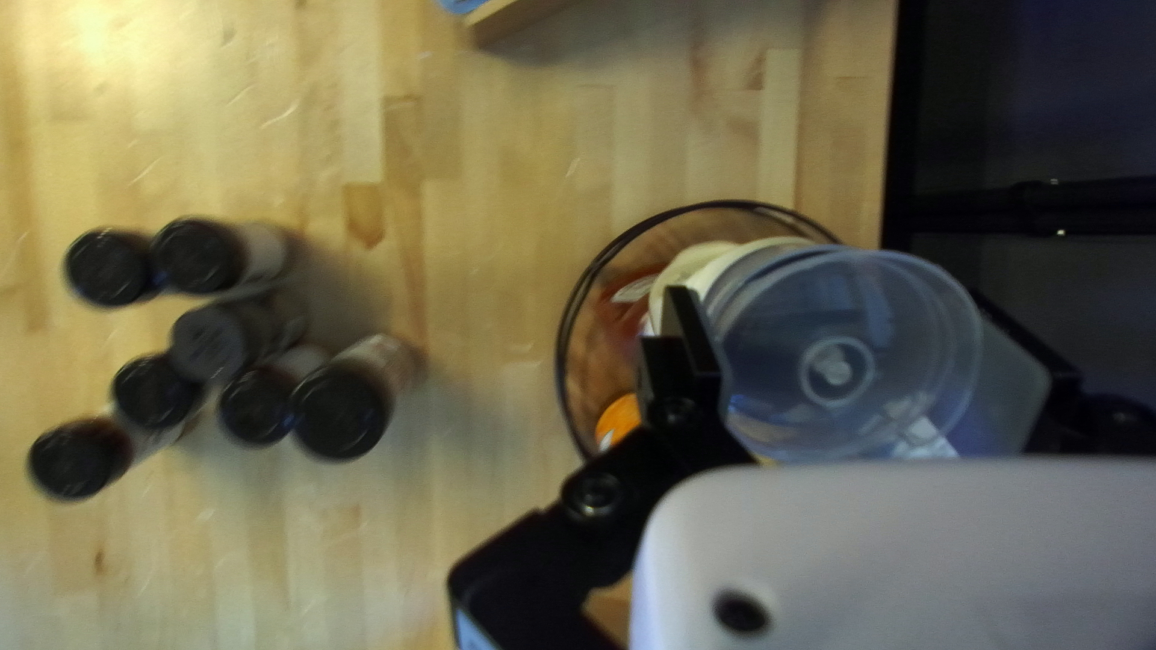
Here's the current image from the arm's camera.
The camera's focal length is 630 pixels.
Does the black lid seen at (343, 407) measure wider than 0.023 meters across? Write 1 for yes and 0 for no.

1

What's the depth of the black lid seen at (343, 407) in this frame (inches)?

~13.9 inches

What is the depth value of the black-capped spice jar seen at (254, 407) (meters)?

~0.367 meters

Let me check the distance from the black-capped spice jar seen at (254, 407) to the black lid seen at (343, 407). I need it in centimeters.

~5.8 centimeters

